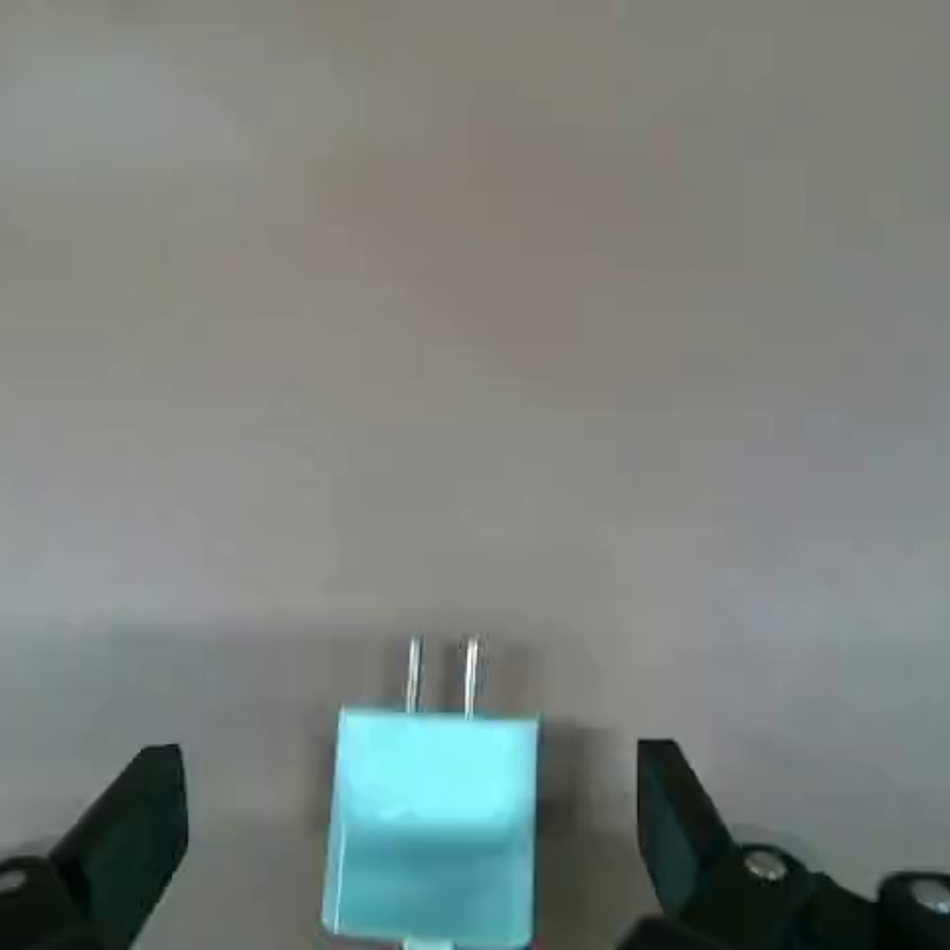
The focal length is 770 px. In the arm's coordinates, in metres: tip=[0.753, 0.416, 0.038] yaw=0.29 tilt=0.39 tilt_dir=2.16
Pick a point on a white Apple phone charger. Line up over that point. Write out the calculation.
White Apple phone charger: at (434, 816)
Where the gripper would land: (419, 746)
Offset right in the image ≈ 0.003 m
Offset up in the image ≈ -0.014 m
Image right, in the arm's axes = (cos(yaw), sin(yaw)) = (cos(0.29), sin(0.29)) = (0.958, 0.286)
Image up, in the arm's axes = (-sin(yaw), cos(yaw)) = (-0.286, 0.958)
Move = offset right × image right + offset up × image up = 0.003 × (0.958, 0.286) + (-0.014) × (-0.286, 0.958) = (0.007, -0.013) m
Goal = tip + move = (0.753, 0.416) + (0.007, -0.013) = (0.760, 0.403) m
Length of the move = √(0.007² + (-0.013)²) = 0.015 m
Already lined up (within 0.02 m)? 0.015 < 0.02, so yes
